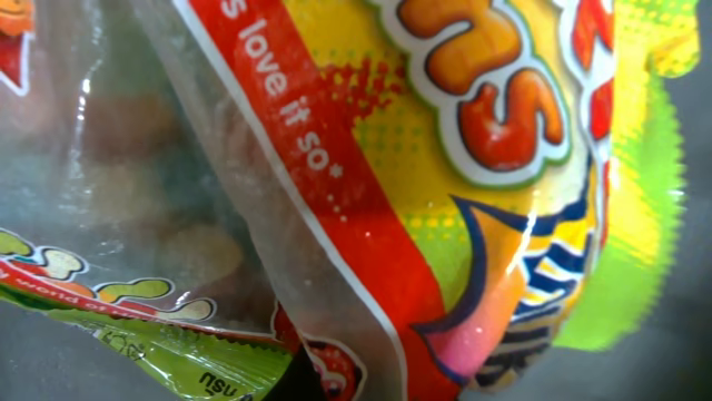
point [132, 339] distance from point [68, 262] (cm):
3.8
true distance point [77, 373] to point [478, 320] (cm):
11.1
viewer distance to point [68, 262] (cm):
6.7
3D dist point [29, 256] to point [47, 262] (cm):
0.3
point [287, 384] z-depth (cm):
6.2
